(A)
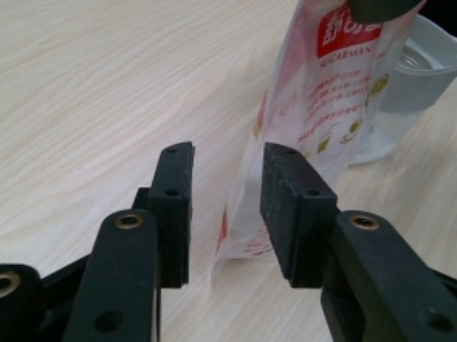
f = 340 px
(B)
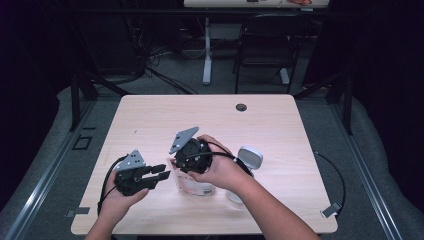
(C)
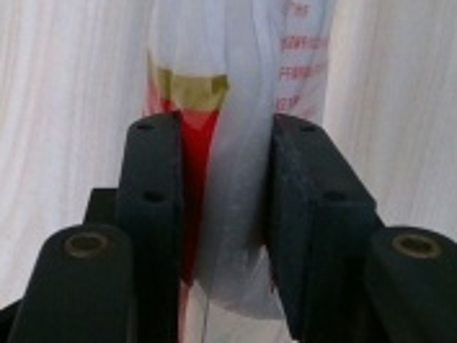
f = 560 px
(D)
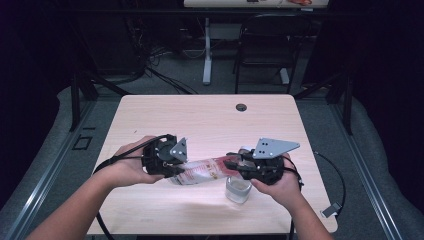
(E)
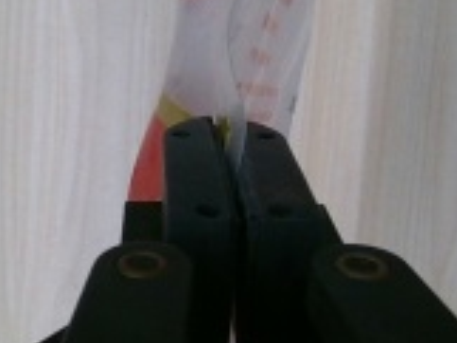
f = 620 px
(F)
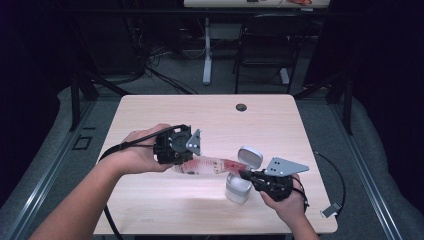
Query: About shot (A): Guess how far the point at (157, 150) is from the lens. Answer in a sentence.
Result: The point at (157, 150) sits about 11.1 inches away.
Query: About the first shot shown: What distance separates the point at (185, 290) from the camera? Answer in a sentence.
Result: Its depth is about 8.6 inches.
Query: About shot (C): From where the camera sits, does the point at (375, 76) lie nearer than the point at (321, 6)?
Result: No
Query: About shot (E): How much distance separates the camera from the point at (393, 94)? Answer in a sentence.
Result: I'd say 11.8 inches.
